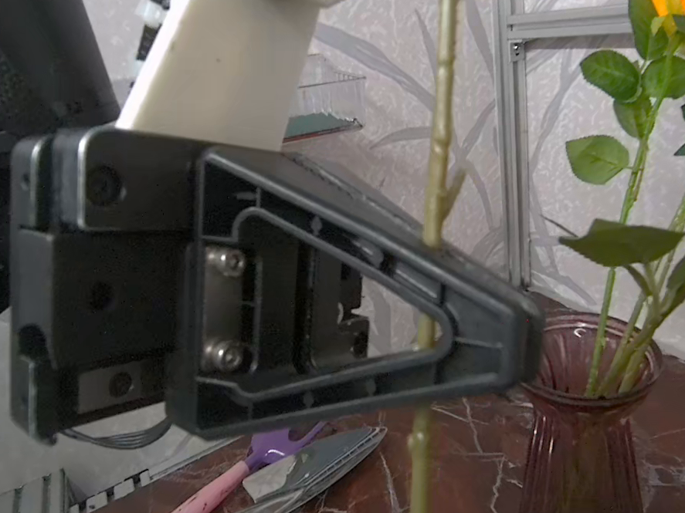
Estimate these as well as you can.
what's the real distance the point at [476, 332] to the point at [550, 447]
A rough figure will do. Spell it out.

two hundred ninety-seven millimetres

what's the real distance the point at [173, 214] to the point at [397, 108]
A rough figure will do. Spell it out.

six hundred fifty-seven millimetres

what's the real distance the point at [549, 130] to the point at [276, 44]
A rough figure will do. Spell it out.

seven hundred nineteen millimetres

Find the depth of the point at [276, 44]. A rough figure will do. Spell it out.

one hundred forty-three millimetres

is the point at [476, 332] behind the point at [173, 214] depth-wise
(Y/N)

N

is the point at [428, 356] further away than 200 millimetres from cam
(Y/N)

N

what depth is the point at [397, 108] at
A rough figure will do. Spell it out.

seven hundred thirty-nine millimetres

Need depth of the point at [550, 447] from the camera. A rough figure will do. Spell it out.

three hundred forty-seven millimetres

